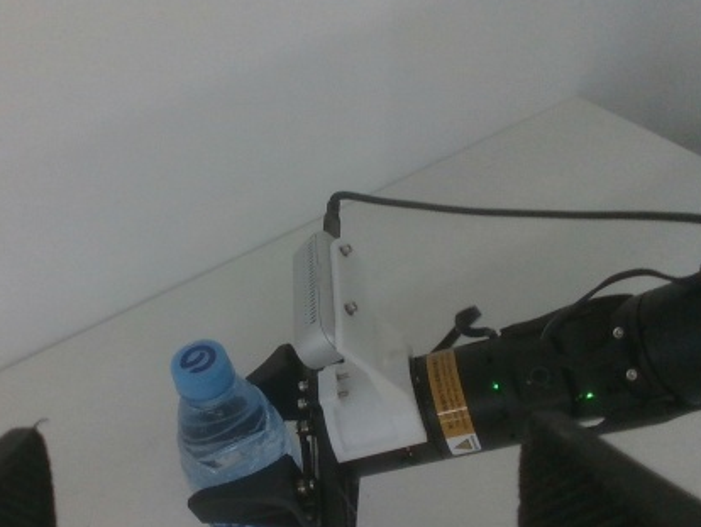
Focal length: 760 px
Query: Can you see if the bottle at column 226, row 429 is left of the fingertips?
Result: yep
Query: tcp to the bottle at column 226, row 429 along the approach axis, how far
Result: 9.4 inches more.
